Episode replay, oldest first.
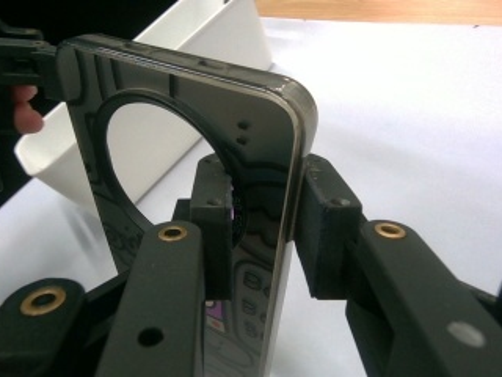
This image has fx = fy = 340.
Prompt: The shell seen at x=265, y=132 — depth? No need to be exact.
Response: 83 mm

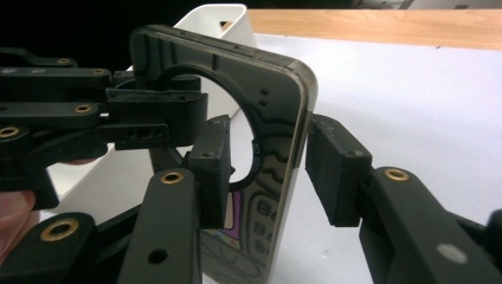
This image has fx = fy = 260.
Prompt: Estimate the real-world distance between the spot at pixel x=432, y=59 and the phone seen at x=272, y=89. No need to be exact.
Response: 269 mm

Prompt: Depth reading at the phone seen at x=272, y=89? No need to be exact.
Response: 83 mm

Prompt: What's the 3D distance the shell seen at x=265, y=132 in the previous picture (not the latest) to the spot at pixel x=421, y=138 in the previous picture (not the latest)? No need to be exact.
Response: 214 mm

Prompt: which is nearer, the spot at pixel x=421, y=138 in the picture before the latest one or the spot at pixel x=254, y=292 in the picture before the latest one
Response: the spot at pixel x=254, y=292 in the picture before the latest one

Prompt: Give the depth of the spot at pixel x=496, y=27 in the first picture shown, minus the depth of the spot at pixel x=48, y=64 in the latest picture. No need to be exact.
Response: 168 mm

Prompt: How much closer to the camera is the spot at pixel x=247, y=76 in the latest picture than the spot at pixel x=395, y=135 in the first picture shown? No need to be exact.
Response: 184 mm

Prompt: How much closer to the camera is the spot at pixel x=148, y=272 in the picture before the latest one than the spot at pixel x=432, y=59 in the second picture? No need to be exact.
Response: 206 mm

